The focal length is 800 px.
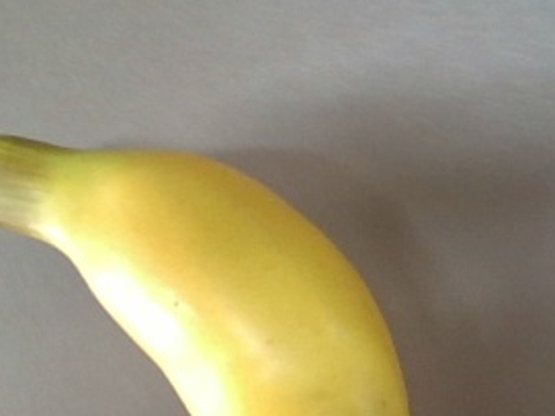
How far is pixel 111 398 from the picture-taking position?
0.696 ft

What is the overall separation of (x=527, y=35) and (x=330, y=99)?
0.156ft

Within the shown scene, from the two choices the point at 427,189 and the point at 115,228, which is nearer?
the point at 115,228

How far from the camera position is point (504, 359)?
18.8 cm

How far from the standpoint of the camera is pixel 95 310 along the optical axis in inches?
8.26

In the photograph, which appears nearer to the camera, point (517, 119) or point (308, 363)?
point (308, 363)

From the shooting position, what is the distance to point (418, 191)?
7.36 inches

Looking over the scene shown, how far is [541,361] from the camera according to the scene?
0.609 ft

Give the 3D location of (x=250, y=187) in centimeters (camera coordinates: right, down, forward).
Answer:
(-0.5, -0.4, 14.9)

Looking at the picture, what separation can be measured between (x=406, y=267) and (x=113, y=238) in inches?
3.02

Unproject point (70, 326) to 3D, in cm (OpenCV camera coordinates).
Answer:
(-5.2, 3.1, 21.2)

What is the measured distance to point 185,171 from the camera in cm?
14.8

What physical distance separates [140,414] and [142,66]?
8.9cm

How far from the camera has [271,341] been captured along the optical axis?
13.4 cm

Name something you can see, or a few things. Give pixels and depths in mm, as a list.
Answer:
- banana [281, 363]: 133 mm

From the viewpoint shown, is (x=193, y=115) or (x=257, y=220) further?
(x=193, y=115)

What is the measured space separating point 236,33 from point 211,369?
0.289 ft

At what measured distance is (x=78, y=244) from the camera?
0.147m
